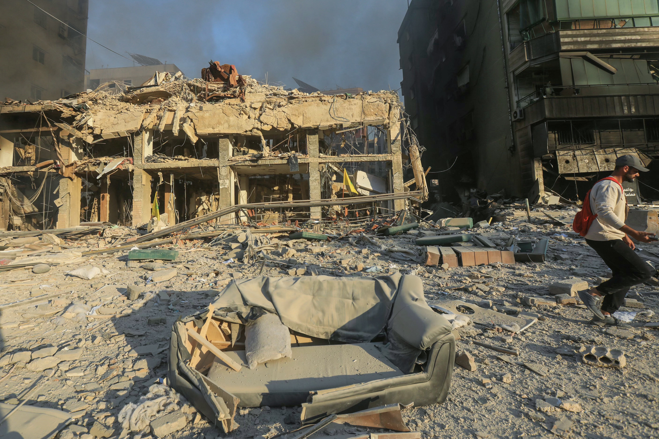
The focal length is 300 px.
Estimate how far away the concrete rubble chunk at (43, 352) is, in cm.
288.3
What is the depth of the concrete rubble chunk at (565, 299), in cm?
383.2
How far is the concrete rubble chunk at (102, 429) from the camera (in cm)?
190.7
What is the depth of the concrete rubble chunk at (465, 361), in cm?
257.2
